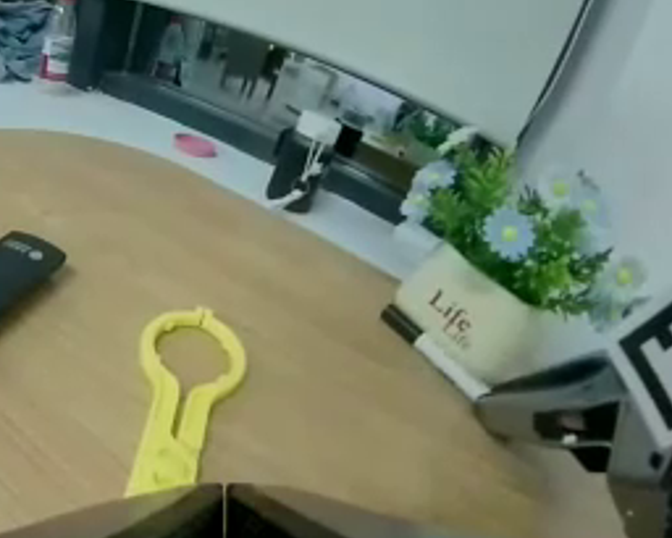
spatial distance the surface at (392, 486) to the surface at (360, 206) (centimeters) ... 71
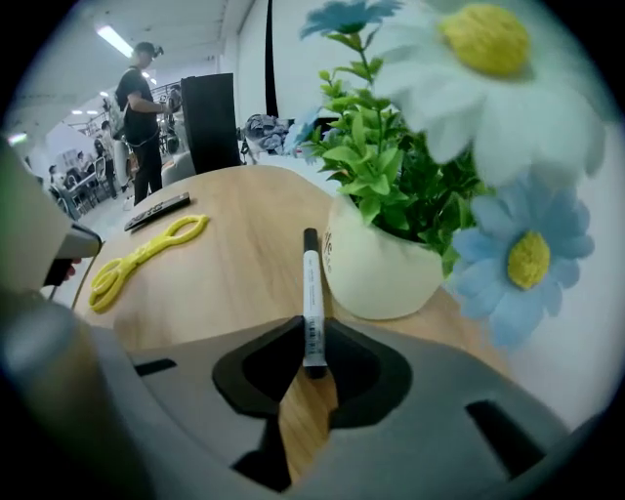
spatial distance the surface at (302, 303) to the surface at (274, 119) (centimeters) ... 133
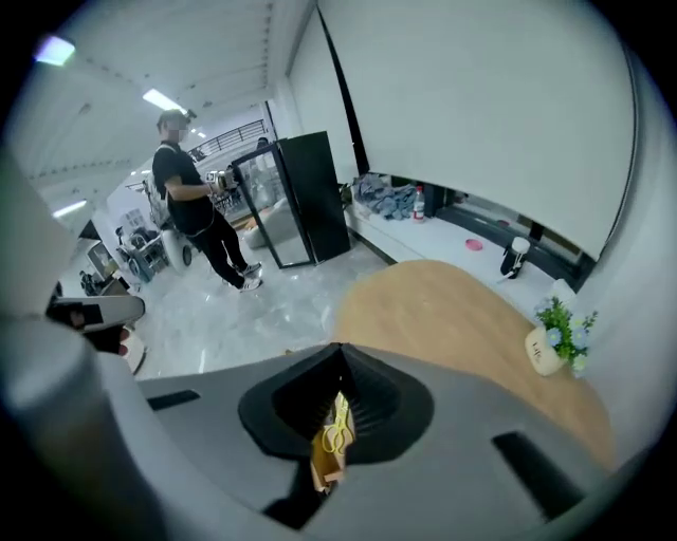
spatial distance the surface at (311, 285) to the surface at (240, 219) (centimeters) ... 294
